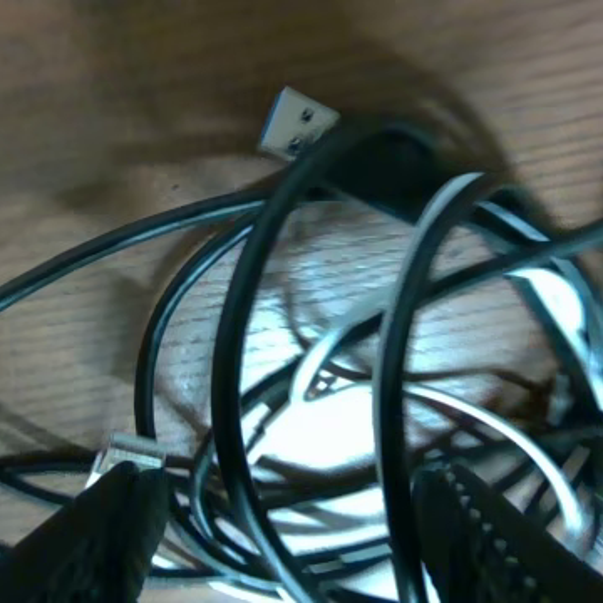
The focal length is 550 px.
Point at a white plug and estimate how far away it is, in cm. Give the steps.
Location: (300, 118)
Edges: (270, 116), (316, 139)
Size in pixels = √((316 − 270)² + (139 − 116)²) = 51 px
Actual size ≈ 1.0 cm
Depth = focal length × actual size / size in pixels = 550 × 1.0 / 51 = 10.8 cm
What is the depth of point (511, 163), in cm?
13.1
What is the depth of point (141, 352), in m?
0.141
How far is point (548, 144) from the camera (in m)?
0.130
